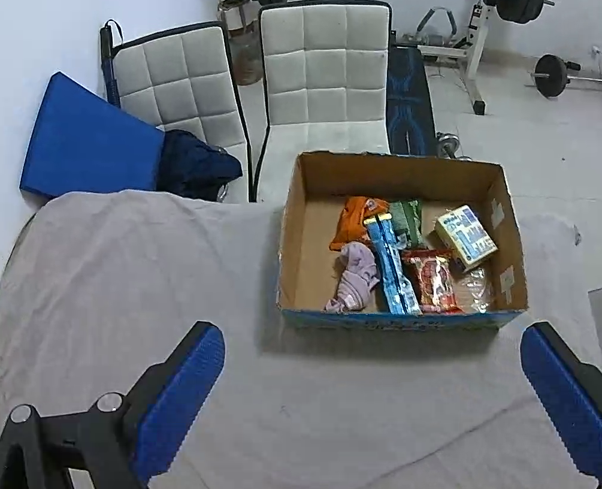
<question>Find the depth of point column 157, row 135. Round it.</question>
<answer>103 cm</answer>
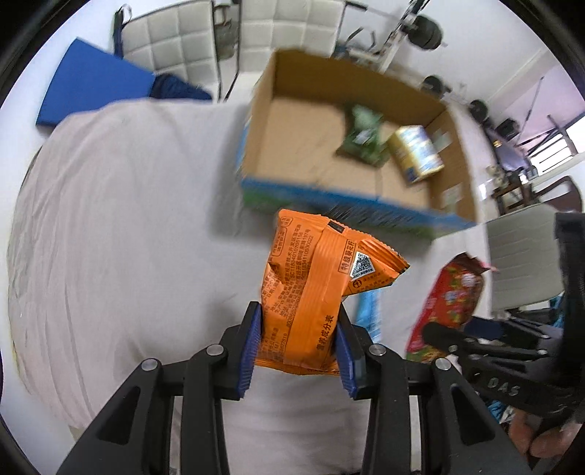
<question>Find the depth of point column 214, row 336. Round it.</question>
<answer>27 cm</answer>
